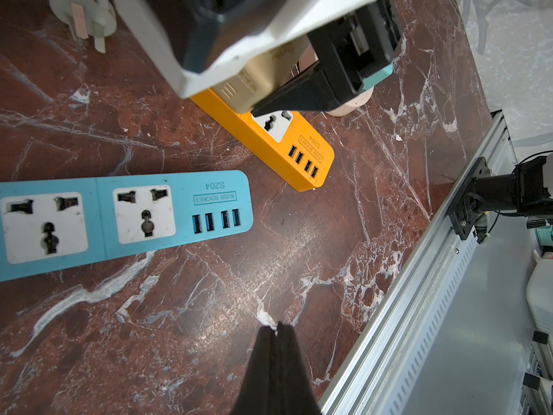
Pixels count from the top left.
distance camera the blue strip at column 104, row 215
145 millimeters
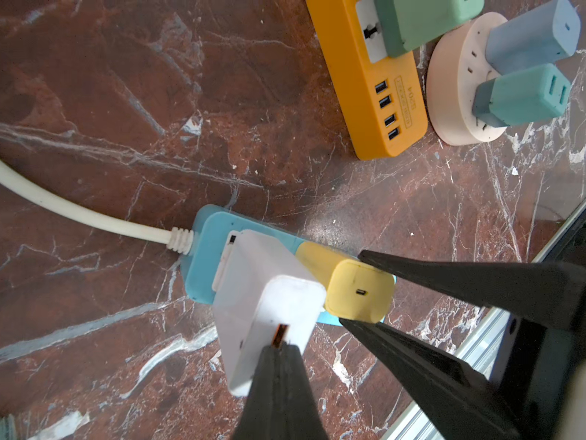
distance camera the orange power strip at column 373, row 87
167 millimeters
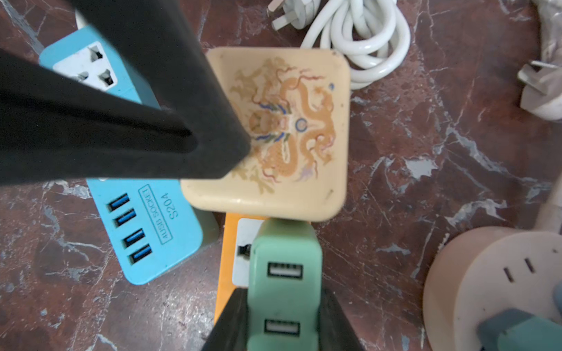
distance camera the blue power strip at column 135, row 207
137 millimeters
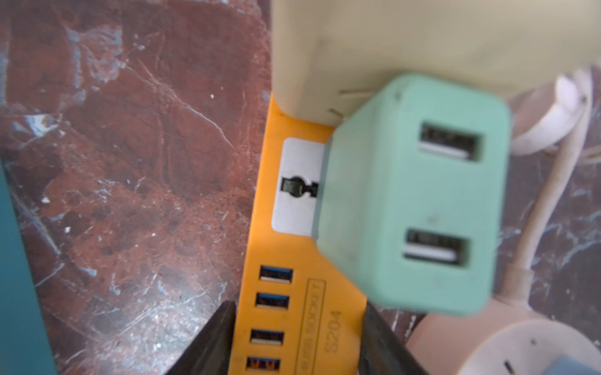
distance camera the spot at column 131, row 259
101 millimeters
